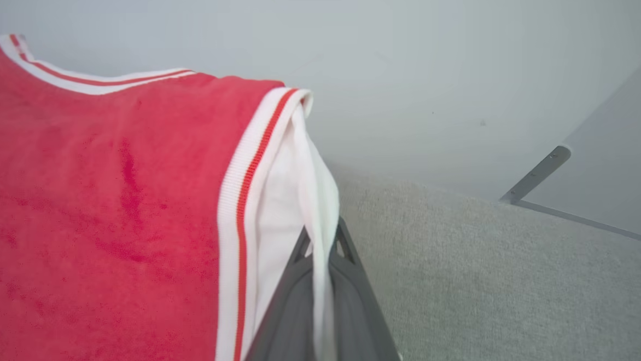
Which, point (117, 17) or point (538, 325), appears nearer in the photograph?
point (538, 325)

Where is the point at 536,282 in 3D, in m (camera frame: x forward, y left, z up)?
(0.212, -0.172, -0.081)

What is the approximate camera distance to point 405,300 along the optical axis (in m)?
0.196

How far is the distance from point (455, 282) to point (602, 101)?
0.280m

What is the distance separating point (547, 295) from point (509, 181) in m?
0.263

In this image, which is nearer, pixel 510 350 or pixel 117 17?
pixel 510 350

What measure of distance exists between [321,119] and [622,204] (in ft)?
1.723

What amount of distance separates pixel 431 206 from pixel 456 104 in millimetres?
168

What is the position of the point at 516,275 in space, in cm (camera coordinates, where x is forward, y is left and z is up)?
(21.3, -15.7, -7.6)

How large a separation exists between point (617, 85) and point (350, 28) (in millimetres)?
292

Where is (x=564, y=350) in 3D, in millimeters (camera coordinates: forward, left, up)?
(183, -172, -120)

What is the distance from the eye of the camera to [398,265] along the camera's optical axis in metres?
0.212

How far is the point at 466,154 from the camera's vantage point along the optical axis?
40.3 cm

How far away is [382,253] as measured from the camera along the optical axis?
216 mm

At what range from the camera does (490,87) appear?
311 millimetres

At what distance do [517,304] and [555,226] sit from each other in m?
0.096

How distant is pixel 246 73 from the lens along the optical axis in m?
0.393

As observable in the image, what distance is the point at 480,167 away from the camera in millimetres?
417

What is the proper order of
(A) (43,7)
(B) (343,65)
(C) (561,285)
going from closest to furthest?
(C) (561,285), (B) (343,65), (A) (43,7)

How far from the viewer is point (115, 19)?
1.245 feet

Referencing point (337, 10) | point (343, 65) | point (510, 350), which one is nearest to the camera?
point (510, 350)

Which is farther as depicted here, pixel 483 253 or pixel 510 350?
pixel 483 253

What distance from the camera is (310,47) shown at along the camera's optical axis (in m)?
0.334
